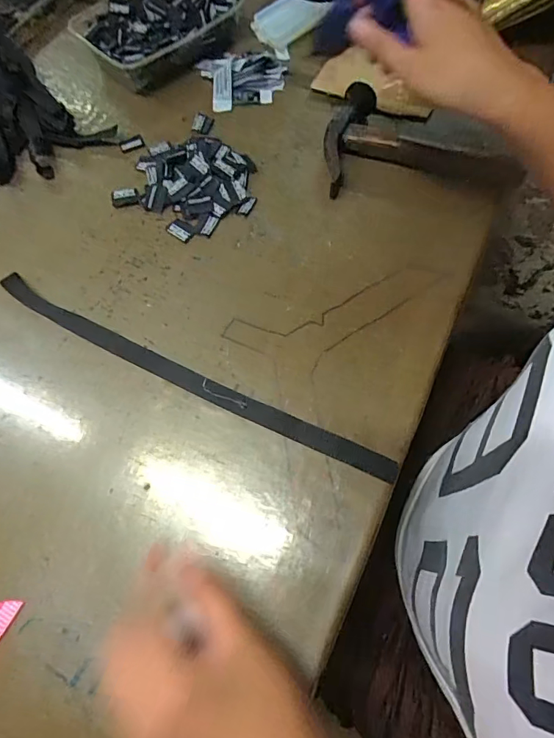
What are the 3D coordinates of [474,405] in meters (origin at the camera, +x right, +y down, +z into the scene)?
(0.213, 0.039, 0.478)

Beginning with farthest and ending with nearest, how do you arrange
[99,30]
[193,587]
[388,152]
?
[99,30] → [388,152] → [193,587]

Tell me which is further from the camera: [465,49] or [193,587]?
[465,49]

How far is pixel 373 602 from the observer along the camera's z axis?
384 millimetres

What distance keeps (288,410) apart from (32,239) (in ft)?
0.947

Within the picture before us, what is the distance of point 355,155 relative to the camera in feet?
1.434

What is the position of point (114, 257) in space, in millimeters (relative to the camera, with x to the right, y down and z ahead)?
(-147, -101, 407)

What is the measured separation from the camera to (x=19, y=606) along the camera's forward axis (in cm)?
29.5

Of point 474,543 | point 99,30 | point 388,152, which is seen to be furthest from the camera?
point 99,30

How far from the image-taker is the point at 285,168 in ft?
1.449

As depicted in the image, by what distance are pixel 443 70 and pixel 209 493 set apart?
0.338 metres

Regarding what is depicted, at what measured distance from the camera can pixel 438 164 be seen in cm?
42.0

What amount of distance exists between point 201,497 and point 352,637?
0.193 meters

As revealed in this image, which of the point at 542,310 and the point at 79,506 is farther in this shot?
the point at 542,310

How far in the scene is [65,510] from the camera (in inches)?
12.58

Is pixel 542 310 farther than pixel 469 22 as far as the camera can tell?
Yes

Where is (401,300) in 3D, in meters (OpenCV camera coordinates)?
(0.105, -0.057, 0.376)

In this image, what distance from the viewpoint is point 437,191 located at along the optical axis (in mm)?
420

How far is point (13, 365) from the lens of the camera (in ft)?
1.198

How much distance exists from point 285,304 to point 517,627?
0.896 feet

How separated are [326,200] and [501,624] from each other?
0.360 m

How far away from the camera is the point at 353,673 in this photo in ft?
1.229

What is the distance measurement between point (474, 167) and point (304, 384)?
261mm
